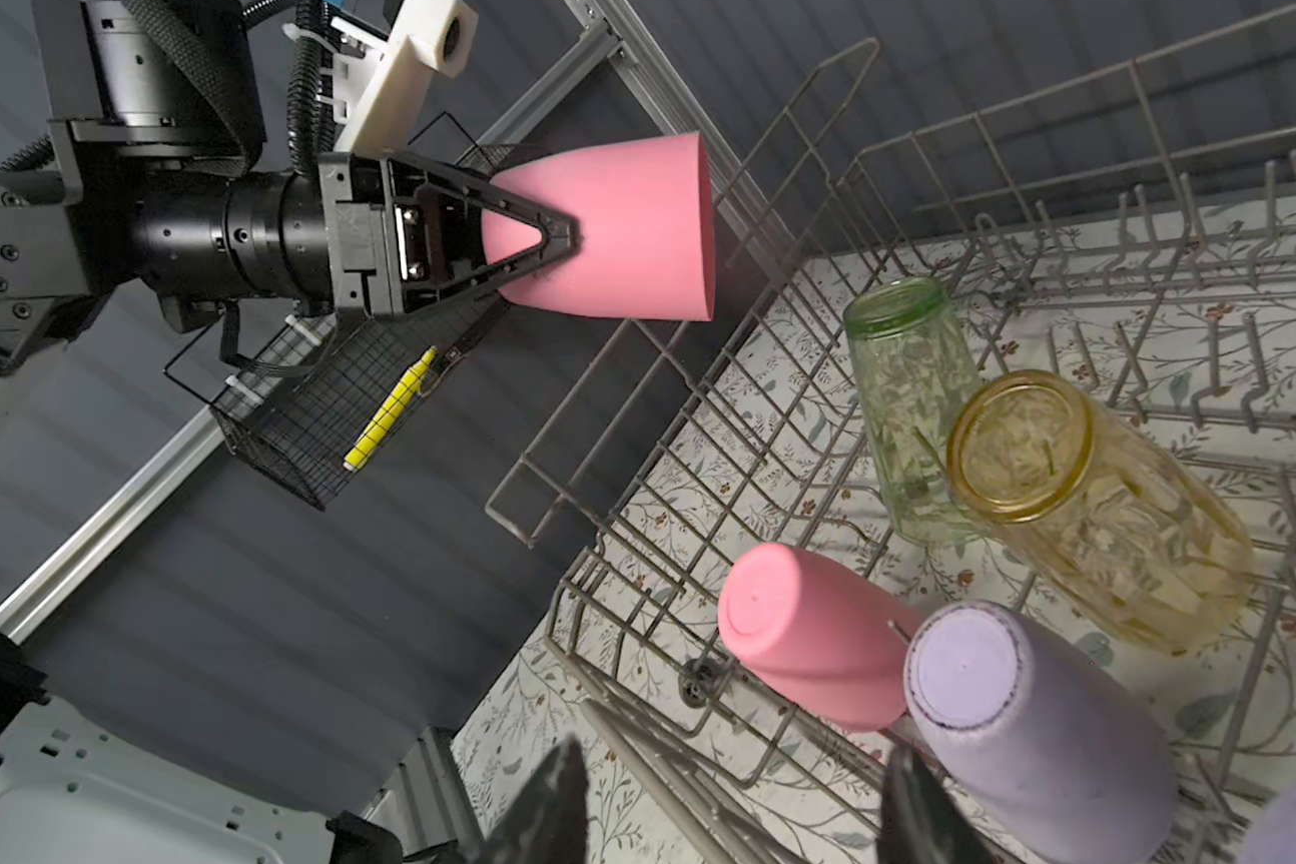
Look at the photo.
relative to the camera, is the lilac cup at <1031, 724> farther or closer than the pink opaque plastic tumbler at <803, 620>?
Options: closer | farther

closer

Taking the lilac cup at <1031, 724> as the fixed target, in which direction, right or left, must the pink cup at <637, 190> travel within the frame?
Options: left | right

right

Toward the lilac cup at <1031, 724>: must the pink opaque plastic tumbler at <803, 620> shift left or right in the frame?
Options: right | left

right

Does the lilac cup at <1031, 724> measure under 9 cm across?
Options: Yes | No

Yes

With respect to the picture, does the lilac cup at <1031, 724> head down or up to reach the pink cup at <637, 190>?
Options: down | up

up

